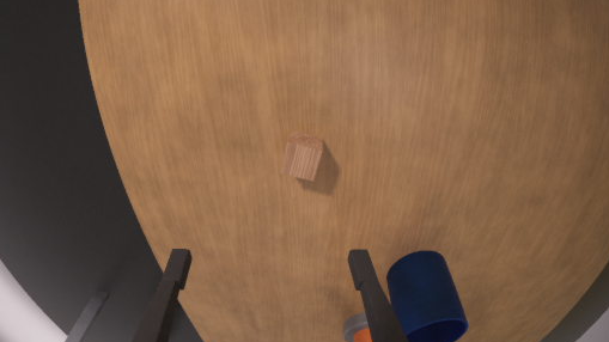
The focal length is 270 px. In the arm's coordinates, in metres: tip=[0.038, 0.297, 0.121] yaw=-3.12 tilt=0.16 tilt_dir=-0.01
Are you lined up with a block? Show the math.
Block: at (302, 156)
Going straight down, the gripper lands at: (289, 164)
Gap right in the picture ≈ 0.009 m
Gap up in the picture ≈ 0.008 m
Picture right, in the arm's axes = (cos(yaw), sin(yaw)) = (cos(-3.12), sin(-3.12)) = (-1.000, -0.022)
Picture up, in the arm's axes = (-sin(yaw), cos(yaw)) = (0.022, -1.000)
Move = gap right × picture right + gap up × picture up = 0.009 × (-1.000, -0.022) + 0.008 × (0.022, -1.000) = (-0.009, -0.008) m
Target = tip + move = (0.038, 0.297) + (-0.009, -0.008) = (0.029, 0.289) m
Length of the move = √((-0.009)² + (-0.008)²) = 0.012 m
Lined up (within 0.02 m)? 0.012 < 0.02, so yes
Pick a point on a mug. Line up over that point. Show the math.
Mug: at (426, 301)
Going straight down, the gripper lands at: (289, 164)
Gap right in the picture ≈ 0.151 m
Gap up in the picture ≈ -0.115 m
Picture right, in the arm's axes = (cos(yaw), sin(yaw)) = (cos(-3.12), sin(-3.12)) = (-1.000, -0.022)
Picture up, in the arm's axes = (-sin(yaw), cos(yaw)) = (0.022, -1.000)
Move = gap right × picture right + gap up × picture up = 0.151 × (-1.000, -0.022) + (-0.115) × (0.022, -1.000) = (-0.154, 0.112) m
Target = tip + move = (0.038, 0.297) + (-0.154, 0.112) = (-0.116, 0.409) m
Length of the move = √((-0.154)² + 0.112²) = 0.190 m
Lined up before moving (within 0.02 m)? 0.190 ≥ 0.02, so no
